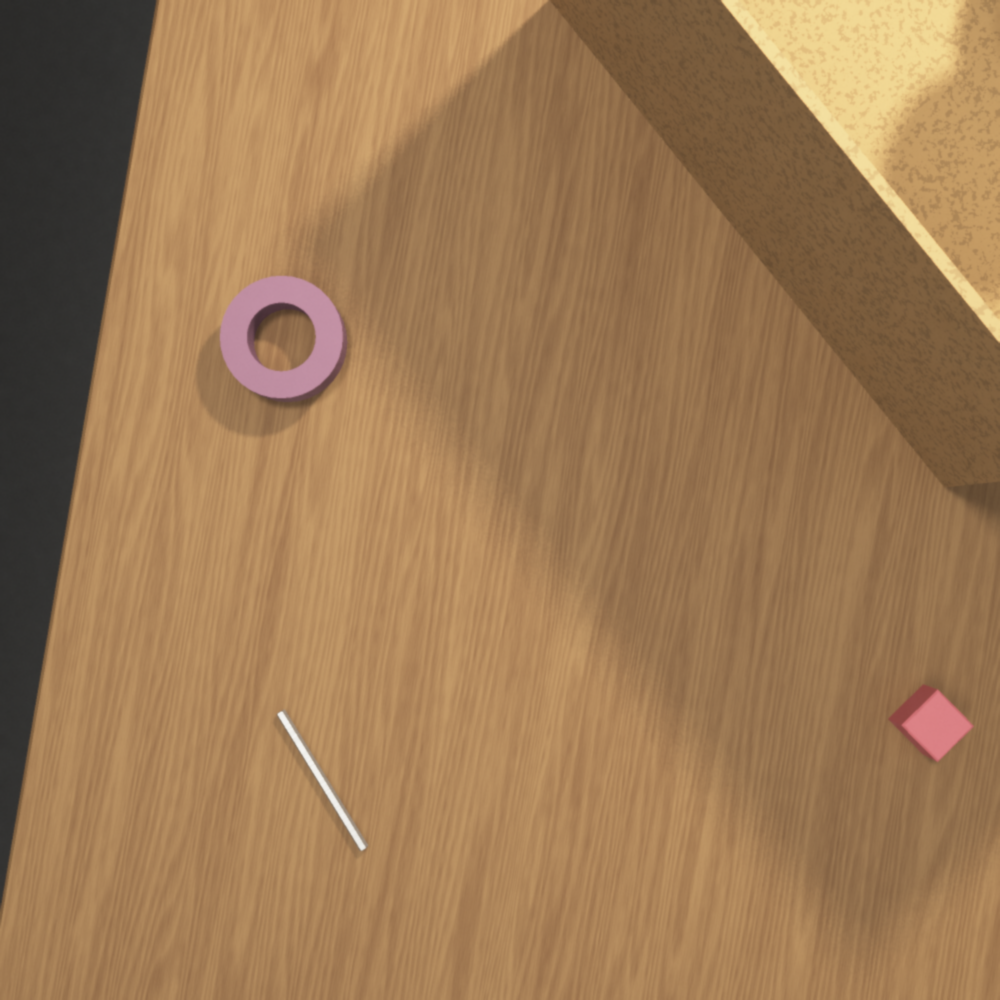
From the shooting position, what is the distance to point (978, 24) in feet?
2.119

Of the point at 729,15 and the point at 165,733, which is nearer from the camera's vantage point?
the point at 729,15

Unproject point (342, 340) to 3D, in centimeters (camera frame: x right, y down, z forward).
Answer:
(-7.3, -7.4, 62.7)

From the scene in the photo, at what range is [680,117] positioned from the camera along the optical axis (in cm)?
60.3

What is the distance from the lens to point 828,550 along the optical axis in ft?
2.108

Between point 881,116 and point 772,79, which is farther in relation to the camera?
point 881,116

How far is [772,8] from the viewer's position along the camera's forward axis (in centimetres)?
64.6

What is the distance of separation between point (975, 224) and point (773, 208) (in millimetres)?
126

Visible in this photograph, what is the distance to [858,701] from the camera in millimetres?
641

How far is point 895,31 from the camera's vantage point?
646 mm

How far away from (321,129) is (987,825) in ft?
1.501

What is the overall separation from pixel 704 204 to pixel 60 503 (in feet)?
3.228

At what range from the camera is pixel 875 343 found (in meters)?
0.587

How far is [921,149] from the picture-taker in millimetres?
644

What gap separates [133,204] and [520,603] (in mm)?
265

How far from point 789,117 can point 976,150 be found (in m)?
0.192

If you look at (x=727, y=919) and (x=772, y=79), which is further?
(x=727, y=919)

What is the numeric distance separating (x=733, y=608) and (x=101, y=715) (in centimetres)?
30.4

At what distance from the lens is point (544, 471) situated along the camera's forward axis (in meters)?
0.644

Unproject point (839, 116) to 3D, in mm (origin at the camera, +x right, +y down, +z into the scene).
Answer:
(162, -183, 645)

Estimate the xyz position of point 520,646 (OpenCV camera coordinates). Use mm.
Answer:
(10, 69, 642)
